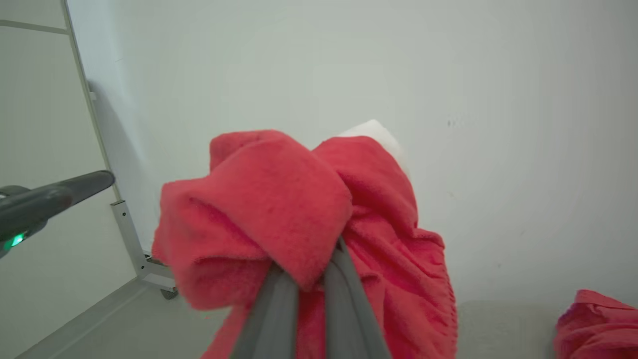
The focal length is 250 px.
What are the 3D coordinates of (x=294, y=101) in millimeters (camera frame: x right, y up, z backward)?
(-62, 251, -630)

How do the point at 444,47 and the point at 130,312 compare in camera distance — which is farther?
the point at 130,312

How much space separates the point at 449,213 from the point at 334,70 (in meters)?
0.437

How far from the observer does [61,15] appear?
2.004 feet

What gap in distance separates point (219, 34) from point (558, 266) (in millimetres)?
1016

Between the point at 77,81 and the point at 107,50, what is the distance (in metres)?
0.197

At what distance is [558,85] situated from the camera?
1.414ft

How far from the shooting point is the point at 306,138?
2.138 ft

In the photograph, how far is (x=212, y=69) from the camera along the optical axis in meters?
0.680

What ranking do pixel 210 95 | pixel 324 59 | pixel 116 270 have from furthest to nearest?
pixel 116 270, pixel 210 95, pixel 324 59

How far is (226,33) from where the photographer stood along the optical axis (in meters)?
0.628

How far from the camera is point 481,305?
15.72 inches

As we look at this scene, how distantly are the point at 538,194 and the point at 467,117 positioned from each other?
22.5 cm

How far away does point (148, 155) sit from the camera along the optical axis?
0.897 m

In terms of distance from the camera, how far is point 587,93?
0.418 m

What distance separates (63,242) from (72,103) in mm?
407

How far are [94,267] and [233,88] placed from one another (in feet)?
2.397

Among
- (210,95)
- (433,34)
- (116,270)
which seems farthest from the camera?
(116,270)

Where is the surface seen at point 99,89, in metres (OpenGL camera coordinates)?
(-0.817, 0.408, -0.876)

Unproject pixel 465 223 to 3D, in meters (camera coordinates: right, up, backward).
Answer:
(0.354, -0.059, -0.584)

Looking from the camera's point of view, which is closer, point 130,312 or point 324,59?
point 324,59

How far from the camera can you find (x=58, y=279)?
0.673 m

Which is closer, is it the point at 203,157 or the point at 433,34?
the point at 433,34
